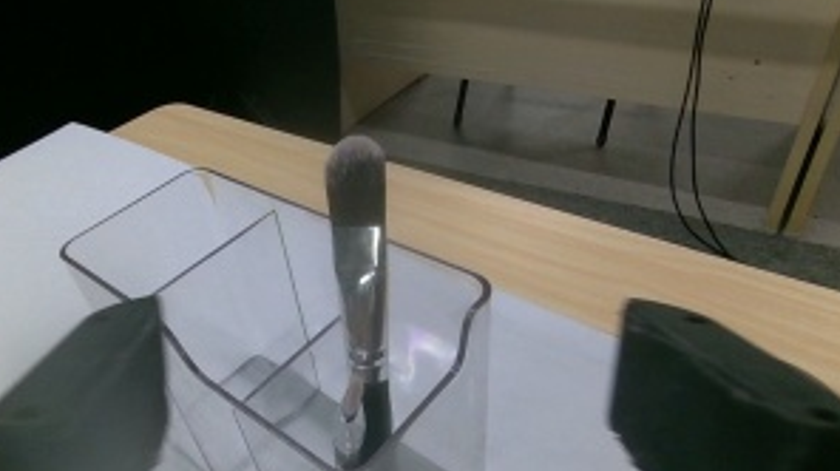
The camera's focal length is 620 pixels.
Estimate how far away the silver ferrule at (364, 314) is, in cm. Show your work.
Real size ≈ 4.4 cm
Opposite edges: (358, 229), (370, 381)
Apparent size = √((370 - 358)² + (381 - 229)²) = 152 px
Depth = focal length × real size / apparent size = 620 × 4.4 / 152 = 17.9 cm
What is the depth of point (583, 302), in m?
0.31
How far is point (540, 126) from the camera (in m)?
1.74
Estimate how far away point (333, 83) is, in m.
1.32
